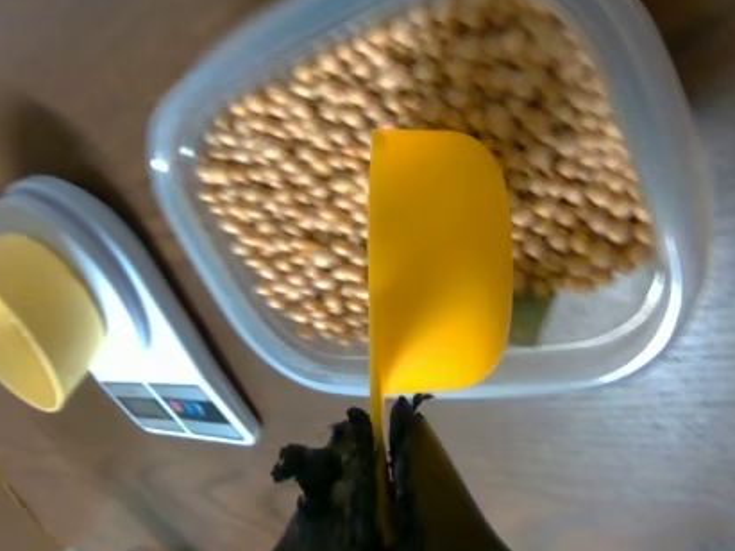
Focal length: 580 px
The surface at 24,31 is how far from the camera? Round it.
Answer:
That's 0.31 meters.
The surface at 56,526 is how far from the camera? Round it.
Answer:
That's 0.99 meters.
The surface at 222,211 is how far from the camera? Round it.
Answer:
That's 0.20 meters.
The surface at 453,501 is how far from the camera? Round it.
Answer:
That's 0.07 meters.
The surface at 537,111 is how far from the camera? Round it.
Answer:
That's 0.15 meters.
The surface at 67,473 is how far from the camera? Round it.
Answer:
That's 0.77 meters.
